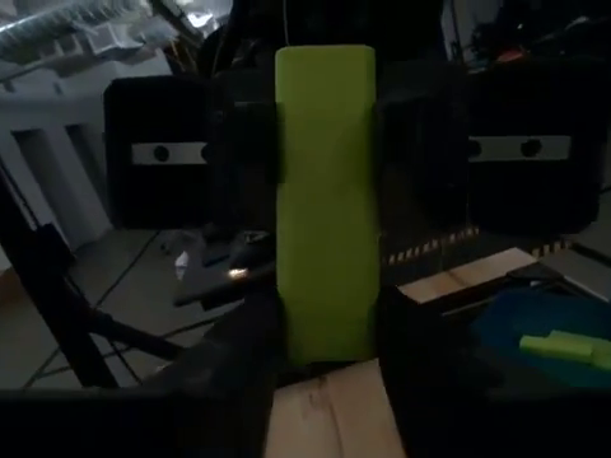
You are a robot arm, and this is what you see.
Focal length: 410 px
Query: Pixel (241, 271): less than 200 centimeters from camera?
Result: yes
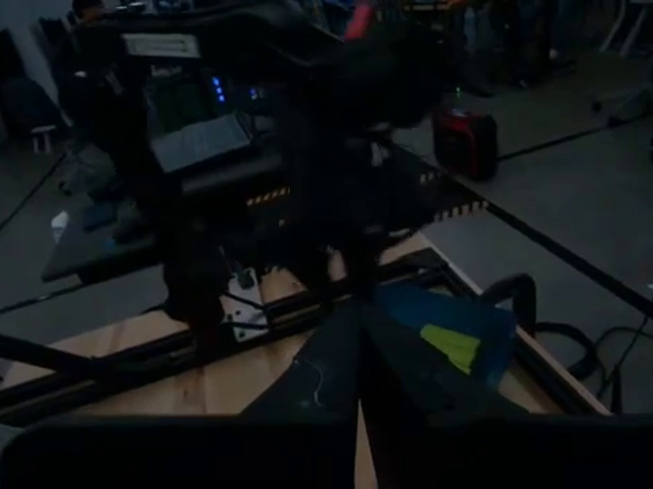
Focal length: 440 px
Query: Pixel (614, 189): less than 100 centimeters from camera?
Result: no
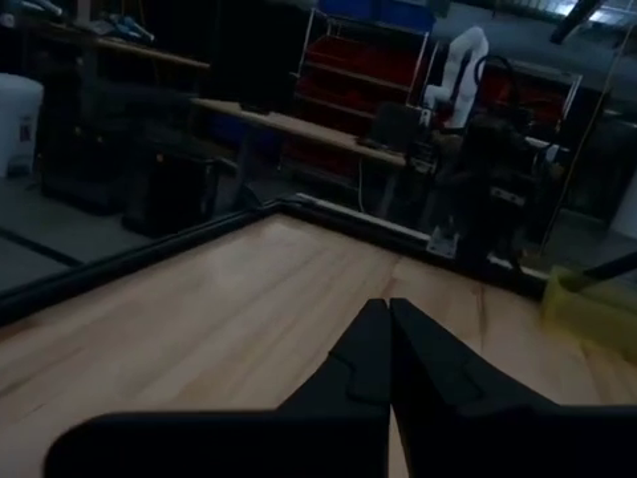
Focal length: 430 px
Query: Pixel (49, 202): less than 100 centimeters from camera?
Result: no
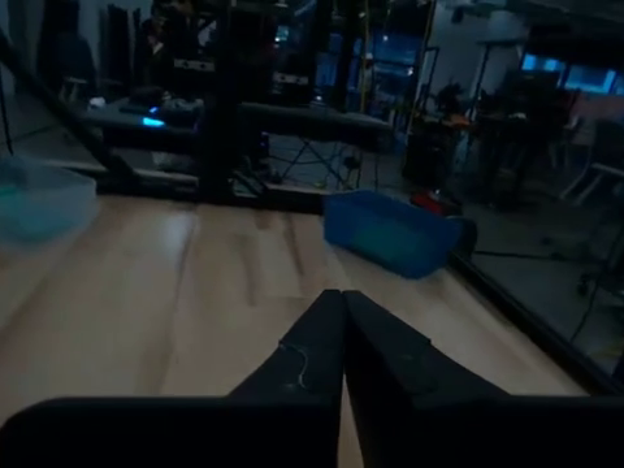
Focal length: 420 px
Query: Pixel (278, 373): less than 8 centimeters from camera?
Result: yes
